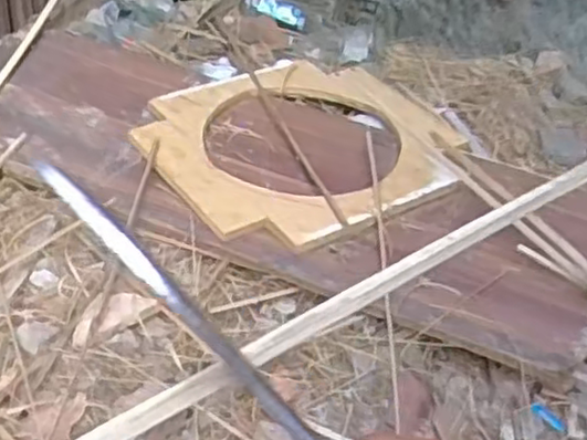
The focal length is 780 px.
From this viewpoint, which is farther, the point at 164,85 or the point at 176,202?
the point at 164,85

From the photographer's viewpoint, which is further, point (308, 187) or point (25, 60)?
point (25, 60)

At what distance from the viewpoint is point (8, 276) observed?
1063mm

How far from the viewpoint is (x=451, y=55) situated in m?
1.654

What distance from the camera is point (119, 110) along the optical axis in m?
1.361

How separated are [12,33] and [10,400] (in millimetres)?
864

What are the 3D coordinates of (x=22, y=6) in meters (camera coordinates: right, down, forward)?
(-0.556, -0.440, 1.577)

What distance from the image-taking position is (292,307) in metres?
1.092

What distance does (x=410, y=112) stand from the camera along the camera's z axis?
1.367 meters

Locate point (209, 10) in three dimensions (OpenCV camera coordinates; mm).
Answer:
(-182, -454, 1683)

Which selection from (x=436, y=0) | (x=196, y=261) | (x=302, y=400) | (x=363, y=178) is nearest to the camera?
(x=302, y=400)

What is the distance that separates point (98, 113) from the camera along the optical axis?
1.349m

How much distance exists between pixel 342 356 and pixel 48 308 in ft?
1.301

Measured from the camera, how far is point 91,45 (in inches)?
60.34

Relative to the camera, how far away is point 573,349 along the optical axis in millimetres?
1003

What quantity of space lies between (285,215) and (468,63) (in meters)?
0.673

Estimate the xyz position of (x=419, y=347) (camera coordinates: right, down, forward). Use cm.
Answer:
(16.8, 17.1, 105.6)

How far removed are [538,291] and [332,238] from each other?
0.941ft

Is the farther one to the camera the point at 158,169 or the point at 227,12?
the point at 227,12

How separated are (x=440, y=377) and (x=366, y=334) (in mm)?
111

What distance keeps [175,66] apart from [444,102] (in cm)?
52.5

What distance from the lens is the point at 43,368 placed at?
3.161ft

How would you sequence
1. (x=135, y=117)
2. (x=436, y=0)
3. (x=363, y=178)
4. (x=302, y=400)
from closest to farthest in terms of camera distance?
(x=302, y=400)
(x=363, y=178)
(x=135, y=117)
(x=436, y=0)
